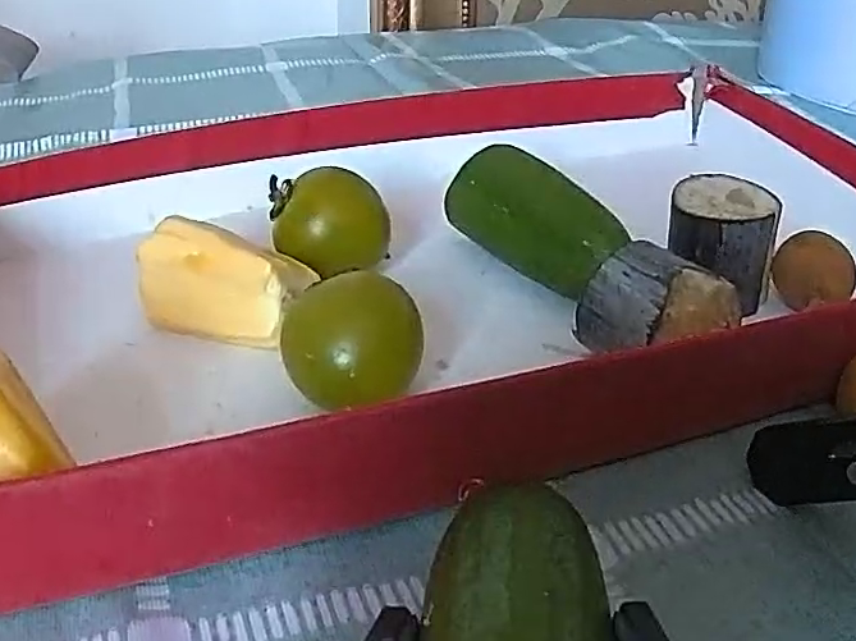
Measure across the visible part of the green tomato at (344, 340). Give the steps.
Actual size ≈ 3.4 cm
Edges: (280, 354), (421, 324)
Size in pixels = √((421 - 280)² + (354 - 324)²) = 144 px
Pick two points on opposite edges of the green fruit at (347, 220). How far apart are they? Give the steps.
Actual size ≈ 3.5 cm
Edges: (273, 224), (390, 219)
Size in pixels = √((390 - 273)² + (224 - 219)²) = 117 px
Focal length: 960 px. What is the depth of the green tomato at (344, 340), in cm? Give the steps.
Depth = focal length · actual size / size in pixels = 960 · 3.4 / 144 = 22.7 cm
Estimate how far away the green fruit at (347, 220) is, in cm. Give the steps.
Depth = focal length · actual size / size in pixels = 960 · 3.5 / 117 = 28.7 cm
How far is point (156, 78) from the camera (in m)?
0.502
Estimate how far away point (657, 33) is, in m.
0.618
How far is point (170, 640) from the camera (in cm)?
17.7
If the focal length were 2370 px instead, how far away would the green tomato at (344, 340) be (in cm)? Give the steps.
Depth = focal length · actual size / size in pixels = 2370 · 3.4 / 144 = 56.0 cm
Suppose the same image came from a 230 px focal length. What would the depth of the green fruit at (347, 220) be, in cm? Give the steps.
Depth = focal length · actual size / size in pixels = 230 · 3.5 / 117 = 6.9 cm
